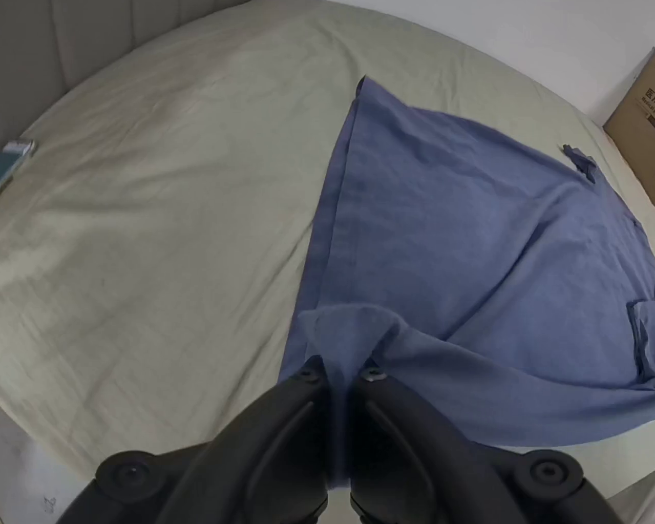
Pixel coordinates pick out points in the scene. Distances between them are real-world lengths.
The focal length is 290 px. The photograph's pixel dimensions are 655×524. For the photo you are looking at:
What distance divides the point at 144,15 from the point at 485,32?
1.016m

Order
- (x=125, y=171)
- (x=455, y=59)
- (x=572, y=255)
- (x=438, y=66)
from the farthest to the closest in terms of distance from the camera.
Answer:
(x=455, y=59) > (x=438, y=66) > (x=572, y=255) > (x=125, y=171)

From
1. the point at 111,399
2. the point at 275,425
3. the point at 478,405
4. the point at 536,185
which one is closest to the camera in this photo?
the point at 275,425

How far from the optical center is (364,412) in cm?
7.9

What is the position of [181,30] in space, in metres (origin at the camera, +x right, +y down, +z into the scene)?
(-0.303, -0.456, 0.411)

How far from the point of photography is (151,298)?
171 millimetres

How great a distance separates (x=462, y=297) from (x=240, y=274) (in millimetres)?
168

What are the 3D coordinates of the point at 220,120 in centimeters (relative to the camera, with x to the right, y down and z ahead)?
(-11.5, -14.8, 27.1)

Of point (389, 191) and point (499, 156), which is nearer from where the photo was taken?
point (389, 191)

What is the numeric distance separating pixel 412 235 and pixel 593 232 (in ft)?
1.019

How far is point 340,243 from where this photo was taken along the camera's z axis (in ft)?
0.712

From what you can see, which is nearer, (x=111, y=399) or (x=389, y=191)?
(x=111, y=399)

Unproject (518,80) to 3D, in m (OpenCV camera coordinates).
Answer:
(0.591, -0.551, 0.653)

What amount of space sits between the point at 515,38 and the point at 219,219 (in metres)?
1.141

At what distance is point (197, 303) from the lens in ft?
0.581

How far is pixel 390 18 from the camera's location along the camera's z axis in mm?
692

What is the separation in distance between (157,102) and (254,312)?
0.281 m

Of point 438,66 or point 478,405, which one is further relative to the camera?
point 438,66

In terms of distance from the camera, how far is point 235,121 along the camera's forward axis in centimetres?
27.3

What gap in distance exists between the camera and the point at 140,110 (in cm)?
26.1

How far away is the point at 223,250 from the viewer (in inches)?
7.85

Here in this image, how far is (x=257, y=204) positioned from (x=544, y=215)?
0.324m

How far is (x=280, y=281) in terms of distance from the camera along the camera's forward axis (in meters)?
0.197
